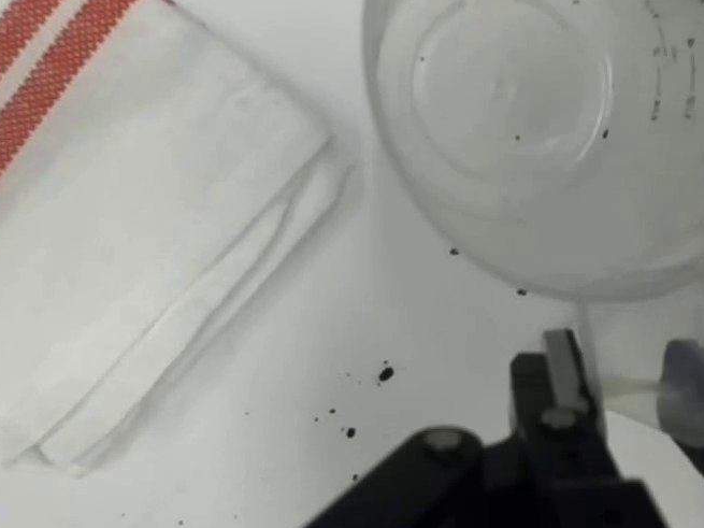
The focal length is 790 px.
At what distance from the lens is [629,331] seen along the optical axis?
0.158 meters

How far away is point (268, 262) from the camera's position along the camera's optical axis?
0.263 meters

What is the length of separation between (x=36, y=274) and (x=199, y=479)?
89mm

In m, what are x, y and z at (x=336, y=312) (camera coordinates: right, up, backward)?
(-0.005, -0.017, -0.279)

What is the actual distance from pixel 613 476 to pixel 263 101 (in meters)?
0.172

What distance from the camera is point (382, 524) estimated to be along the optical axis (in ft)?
0.332

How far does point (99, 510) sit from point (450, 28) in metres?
0.200

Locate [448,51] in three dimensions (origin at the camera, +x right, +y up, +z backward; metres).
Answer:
(0.025, 0.054, -0.202)

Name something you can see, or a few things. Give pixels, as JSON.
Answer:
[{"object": "transparent measuring cup", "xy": [589, 127]}]

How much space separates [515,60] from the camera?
202 mm

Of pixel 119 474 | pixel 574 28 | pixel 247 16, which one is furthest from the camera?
pixel 119 474

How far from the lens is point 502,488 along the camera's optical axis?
0.378ft

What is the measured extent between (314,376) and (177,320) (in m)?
0.053

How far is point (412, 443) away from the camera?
11.9 cm

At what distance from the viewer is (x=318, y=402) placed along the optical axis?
286mm

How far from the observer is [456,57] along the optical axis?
0.664 feet

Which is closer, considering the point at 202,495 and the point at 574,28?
the point at 574,28

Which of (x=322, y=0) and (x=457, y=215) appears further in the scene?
(x=322, y=0)
